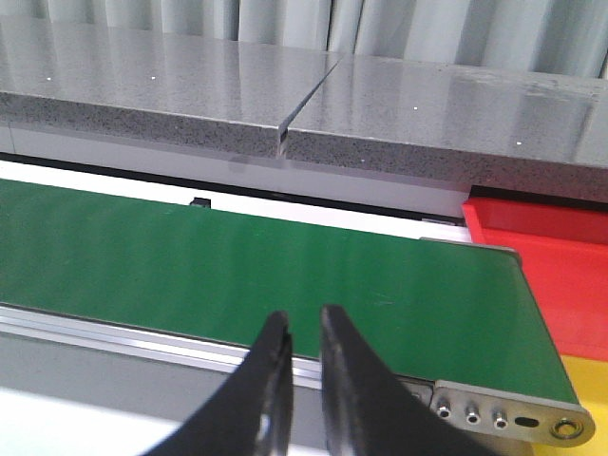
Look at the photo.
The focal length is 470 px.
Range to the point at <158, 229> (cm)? The point at <158, 229> sits about 36.3 centimeters away.
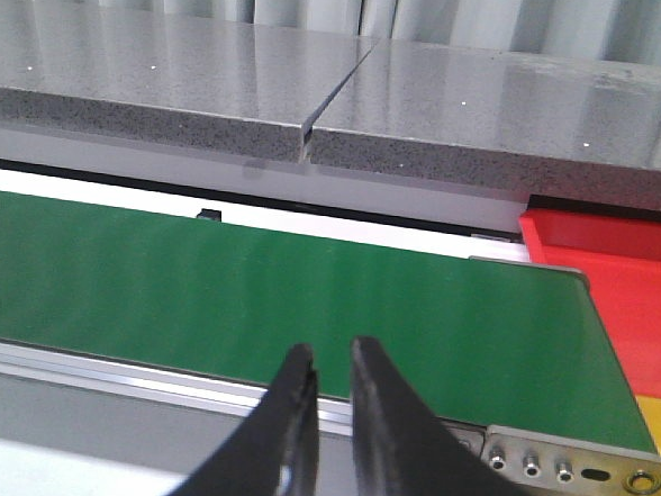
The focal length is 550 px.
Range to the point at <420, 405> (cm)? The point at <420, 405> sits about 8.6 centimeters away.
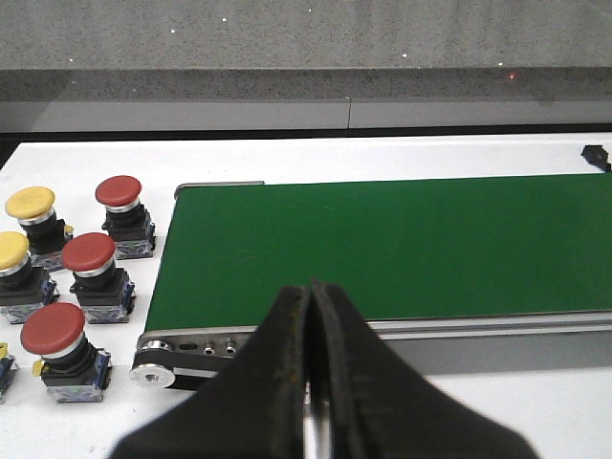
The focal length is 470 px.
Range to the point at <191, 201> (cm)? The point at <191, 201> sits about 40.2 centimeters away.
